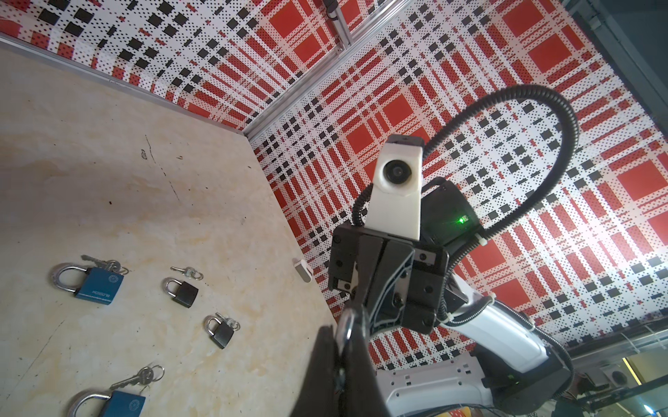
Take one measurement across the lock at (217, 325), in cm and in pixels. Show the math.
Real size ~ 5.3 cm
Opposite edges: (206, 317), (231, 337)
Size in the image = sqrt((231 - 206)**2 + (337 - 317)**2) = 32 px
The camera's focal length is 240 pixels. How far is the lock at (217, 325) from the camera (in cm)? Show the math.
Distance = focal length * real size / size in the image = 240 * 5.3 / 32 = 39.8 cm
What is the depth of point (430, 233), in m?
0.262
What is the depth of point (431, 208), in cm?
26.5
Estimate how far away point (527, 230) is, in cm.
63.0
